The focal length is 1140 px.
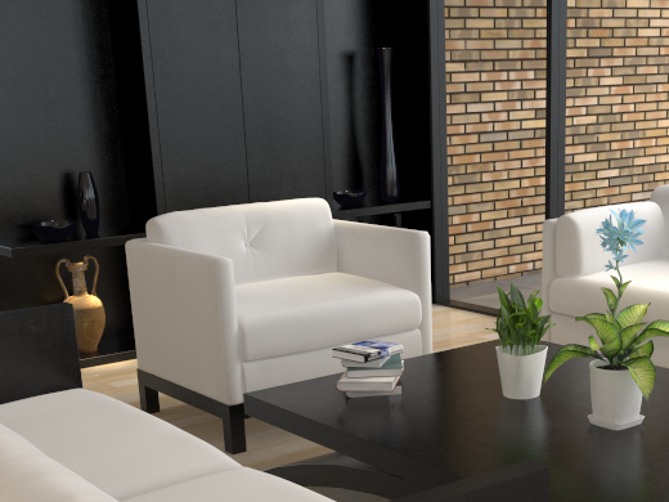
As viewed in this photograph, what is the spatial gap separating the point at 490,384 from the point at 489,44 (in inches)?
124

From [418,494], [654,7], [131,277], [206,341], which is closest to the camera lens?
[418,494]

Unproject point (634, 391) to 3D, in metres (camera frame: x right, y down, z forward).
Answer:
(0.87, 0.40, 3.22)

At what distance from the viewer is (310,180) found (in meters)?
6.49

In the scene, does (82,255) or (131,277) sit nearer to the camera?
(131,277)

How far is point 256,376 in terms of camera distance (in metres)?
4.31

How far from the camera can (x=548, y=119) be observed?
6118 mm

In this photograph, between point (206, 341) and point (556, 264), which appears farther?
point (556, 264)

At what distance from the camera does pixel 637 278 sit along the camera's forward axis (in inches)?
184

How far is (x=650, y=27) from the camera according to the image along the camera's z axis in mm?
5578

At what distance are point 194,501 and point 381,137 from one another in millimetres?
4987

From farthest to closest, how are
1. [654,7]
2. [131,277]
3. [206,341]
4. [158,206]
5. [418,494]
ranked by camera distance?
1. [158,206]
2. [654,7]
3. [131,277]
4. [206,341]
5. [418,494]

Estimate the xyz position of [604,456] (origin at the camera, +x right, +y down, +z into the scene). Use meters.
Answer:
(0.73, 0.55, 3.01)

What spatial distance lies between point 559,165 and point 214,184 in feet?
6.00

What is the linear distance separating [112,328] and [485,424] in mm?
3356

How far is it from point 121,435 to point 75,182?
3425mm

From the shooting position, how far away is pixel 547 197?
243 inches

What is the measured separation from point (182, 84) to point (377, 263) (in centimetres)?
167

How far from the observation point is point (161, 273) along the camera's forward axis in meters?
4.59

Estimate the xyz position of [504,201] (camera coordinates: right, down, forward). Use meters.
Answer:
(0.97, -0.28, 6.54)

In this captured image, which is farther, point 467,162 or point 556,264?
point 467,162

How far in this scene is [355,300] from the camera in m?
4.55

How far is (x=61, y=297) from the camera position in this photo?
609cm
